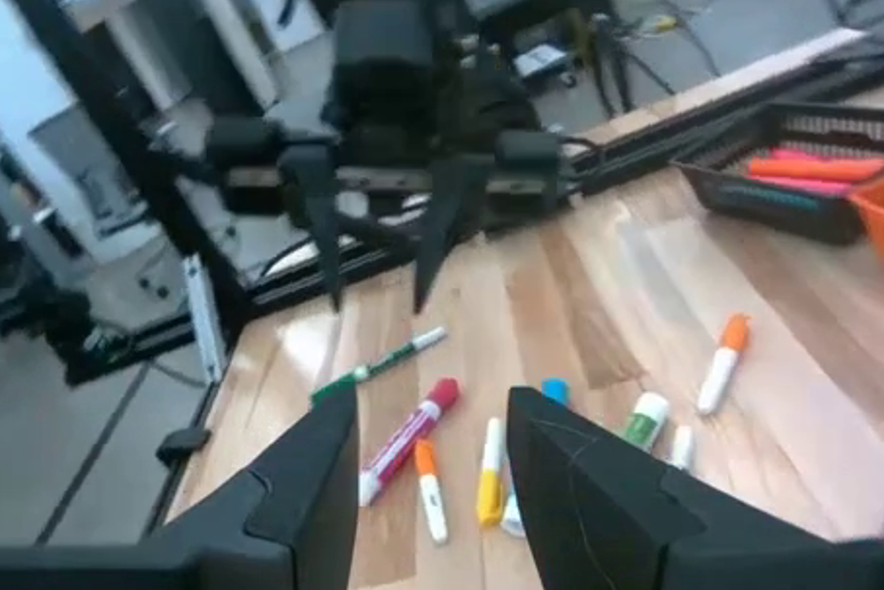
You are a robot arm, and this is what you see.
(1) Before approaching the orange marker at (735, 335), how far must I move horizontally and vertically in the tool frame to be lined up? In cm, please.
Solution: 22.5cm right, 11.1cm down
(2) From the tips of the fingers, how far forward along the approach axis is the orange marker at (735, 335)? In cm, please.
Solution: 27.9cm
